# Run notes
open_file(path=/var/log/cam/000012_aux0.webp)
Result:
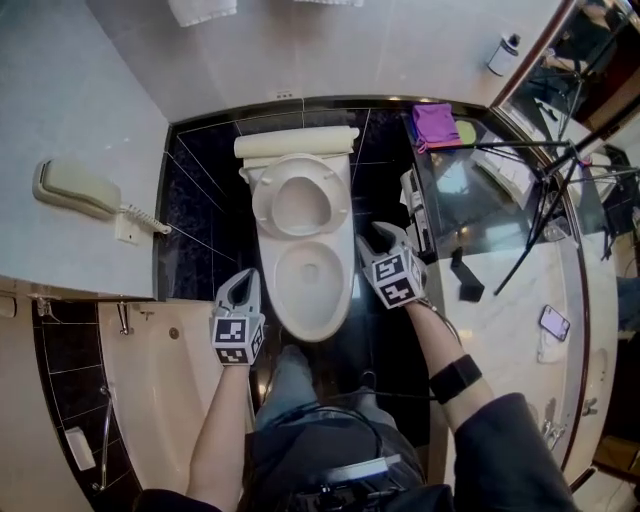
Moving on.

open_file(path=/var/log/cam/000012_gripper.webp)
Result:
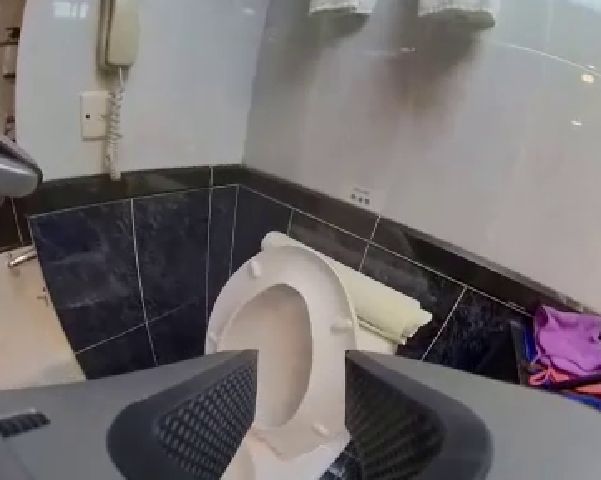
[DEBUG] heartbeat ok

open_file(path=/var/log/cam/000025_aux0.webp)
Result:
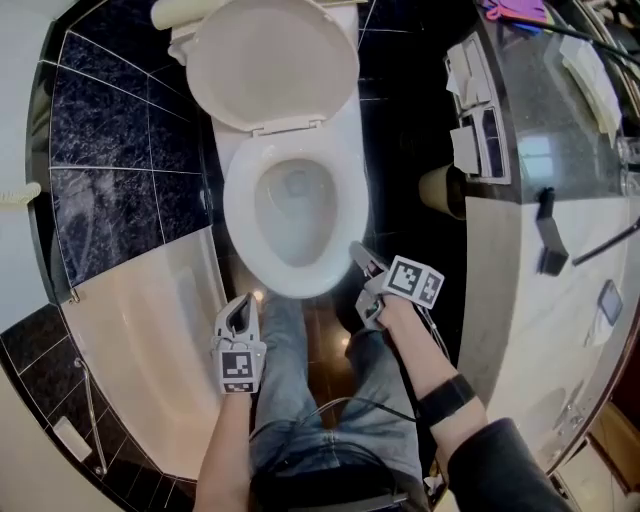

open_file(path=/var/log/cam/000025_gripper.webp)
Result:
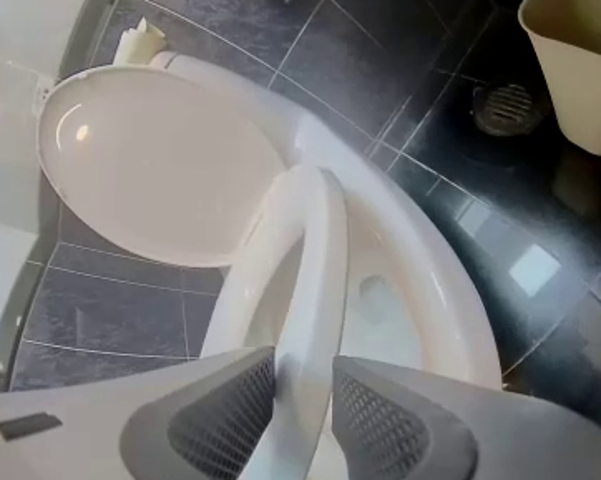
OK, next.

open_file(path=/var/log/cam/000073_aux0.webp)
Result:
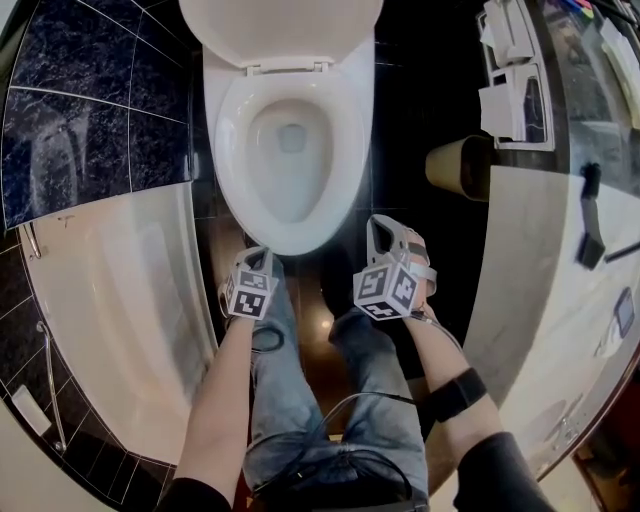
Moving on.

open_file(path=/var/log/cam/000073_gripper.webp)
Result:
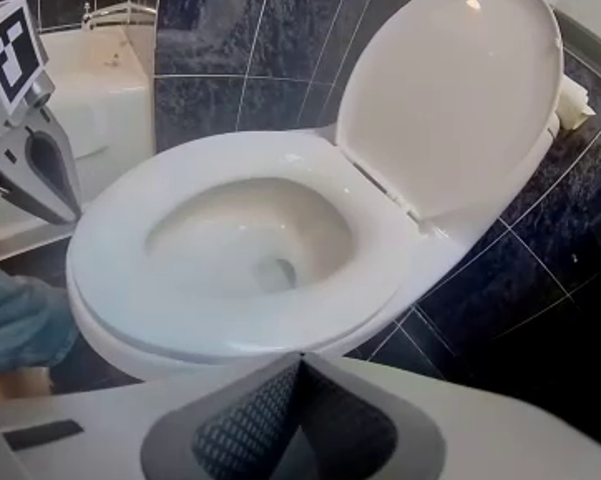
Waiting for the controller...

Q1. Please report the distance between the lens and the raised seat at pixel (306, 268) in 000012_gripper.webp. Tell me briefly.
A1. Its depth is about 17.7 inches.

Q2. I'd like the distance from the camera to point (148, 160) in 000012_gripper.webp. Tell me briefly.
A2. Estimated at 20.5 inches.

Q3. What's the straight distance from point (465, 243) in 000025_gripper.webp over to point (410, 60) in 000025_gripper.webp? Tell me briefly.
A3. They're about 22.6 inches apart.

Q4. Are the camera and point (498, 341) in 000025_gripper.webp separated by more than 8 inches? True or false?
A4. True.

